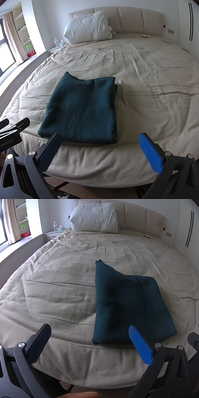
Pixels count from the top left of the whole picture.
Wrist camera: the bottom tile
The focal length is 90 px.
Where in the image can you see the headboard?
[138, 216]

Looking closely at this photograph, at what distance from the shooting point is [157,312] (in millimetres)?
233

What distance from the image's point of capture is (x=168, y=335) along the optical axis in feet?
0.613

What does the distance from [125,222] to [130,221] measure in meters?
0.098

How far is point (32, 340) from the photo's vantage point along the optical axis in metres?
0.065

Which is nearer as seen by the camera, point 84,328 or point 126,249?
point 84,328

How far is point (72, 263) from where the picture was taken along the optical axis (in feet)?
1.262

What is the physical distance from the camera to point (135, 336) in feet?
0.307

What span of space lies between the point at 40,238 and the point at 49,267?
152.3 centimetres

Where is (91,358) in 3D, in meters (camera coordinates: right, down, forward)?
(-0.014, 0.124, 0.167)

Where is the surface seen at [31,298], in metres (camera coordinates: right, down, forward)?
(-0.214, -0.001, 0.242)

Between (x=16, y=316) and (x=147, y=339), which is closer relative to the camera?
(x=147, y=339)

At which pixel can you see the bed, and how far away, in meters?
(55, 291), 0.270 meters

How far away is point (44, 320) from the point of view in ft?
0.672

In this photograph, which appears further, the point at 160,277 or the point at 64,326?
the point at 160,277

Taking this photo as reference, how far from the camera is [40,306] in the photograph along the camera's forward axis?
0.230 meters

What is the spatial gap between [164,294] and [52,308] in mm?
411

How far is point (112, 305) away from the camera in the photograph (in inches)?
8.50

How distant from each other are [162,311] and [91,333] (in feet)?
0.672
